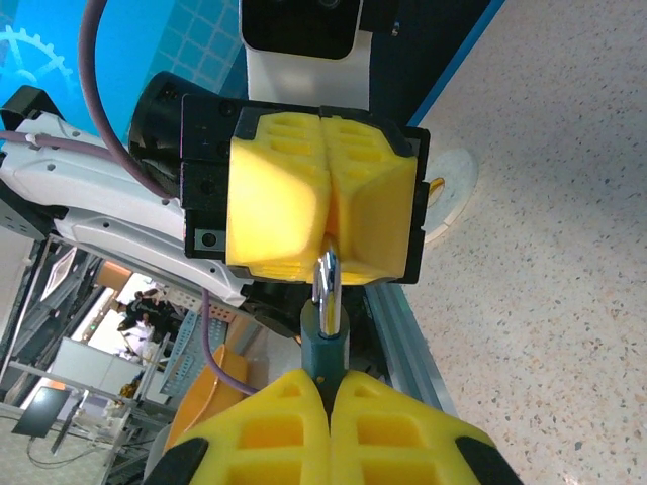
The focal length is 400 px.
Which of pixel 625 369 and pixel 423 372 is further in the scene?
pixel 423 372

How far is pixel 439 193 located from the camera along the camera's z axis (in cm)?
45.5

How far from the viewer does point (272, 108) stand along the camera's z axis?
0.144 metres

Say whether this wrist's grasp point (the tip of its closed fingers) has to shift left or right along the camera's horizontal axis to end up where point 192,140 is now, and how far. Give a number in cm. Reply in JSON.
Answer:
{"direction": "left", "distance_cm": 5.1}

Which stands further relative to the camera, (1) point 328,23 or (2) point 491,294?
(2) point 491,294

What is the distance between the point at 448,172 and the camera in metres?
0.454

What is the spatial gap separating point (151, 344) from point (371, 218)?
4.366 meters

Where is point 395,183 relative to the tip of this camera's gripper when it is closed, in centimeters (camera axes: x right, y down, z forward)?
(1.6, -5.0, 0.5)

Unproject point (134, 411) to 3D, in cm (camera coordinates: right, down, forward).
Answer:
(-145.6, 126.7, 300.7)

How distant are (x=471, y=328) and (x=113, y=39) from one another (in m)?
0.650

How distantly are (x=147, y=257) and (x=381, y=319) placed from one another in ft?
0.849

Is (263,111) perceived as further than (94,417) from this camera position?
No

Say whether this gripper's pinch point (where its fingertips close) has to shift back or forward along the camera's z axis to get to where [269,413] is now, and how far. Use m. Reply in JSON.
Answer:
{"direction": "back", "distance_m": 0.022}

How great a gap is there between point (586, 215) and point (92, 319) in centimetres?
449.0

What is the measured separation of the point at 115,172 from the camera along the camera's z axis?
30.7cm

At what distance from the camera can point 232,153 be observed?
10.2cm

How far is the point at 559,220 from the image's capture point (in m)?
0.295

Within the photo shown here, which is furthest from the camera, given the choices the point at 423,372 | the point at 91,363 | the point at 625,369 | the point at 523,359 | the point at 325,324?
the point at 91,363

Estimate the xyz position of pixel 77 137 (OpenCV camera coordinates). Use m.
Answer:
(-0.204, -0.090, 0.323)

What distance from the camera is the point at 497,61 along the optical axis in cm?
49.2

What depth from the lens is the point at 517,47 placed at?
1.526 feet

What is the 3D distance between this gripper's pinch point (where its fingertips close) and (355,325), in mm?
382

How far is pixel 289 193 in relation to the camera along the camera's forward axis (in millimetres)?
88

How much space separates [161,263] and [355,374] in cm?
34.9

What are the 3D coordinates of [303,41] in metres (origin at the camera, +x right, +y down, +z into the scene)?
(-0.008, -0.075, 0.143)

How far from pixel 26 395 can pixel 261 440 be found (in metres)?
4.299

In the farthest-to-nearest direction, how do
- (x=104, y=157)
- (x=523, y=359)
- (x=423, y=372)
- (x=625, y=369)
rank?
(x=423, y=372)
(x=104, y=157)
(x=523, y=359)
(x=625, y=369)
